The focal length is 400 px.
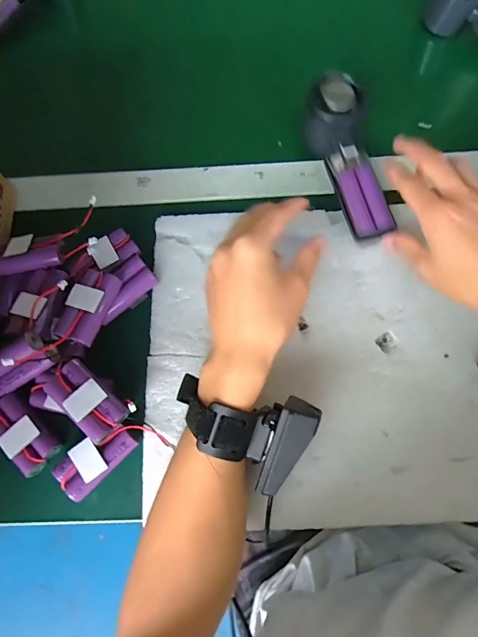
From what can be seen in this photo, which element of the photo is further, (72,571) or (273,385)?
(72,571)

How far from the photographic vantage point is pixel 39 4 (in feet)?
1.679

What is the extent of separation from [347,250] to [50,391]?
0.945 feet

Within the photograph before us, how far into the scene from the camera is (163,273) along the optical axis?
377 mm

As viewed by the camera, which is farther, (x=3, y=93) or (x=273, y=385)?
(x=3, y=93)

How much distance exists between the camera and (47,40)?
0.532 metres

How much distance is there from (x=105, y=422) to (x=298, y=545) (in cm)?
28.9

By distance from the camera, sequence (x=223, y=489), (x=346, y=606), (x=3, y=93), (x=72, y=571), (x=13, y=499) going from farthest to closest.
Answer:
(x=72, y=571) → (x=3, y=93) → (x=13, y=499) → (x=346, y=606) → (x=223, y=489)

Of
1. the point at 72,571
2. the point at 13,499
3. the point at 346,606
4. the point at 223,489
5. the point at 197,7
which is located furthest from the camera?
the point at 72,571

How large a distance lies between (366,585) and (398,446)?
116 millimetres

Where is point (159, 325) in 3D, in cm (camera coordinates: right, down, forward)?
(-7.3, 0.6, 36.3)

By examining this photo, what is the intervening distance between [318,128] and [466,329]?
0.760 feet

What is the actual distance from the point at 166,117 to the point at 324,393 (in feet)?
1.677

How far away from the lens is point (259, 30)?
0.586 metres

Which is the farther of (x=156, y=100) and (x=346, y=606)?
(x=156, y=100)

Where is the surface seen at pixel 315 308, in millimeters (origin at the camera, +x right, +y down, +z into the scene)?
(70, -9, 360)

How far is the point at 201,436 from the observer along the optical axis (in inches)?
10.45

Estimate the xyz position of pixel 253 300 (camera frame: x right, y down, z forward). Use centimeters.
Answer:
(1.0, -1.3, 27.1)

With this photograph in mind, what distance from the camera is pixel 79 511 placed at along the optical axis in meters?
0.330

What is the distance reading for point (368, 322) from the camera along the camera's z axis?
0.357m

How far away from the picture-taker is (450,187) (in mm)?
301

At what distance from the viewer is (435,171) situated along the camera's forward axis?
1.015 ft

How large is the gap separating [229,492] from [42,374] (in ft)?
0.640
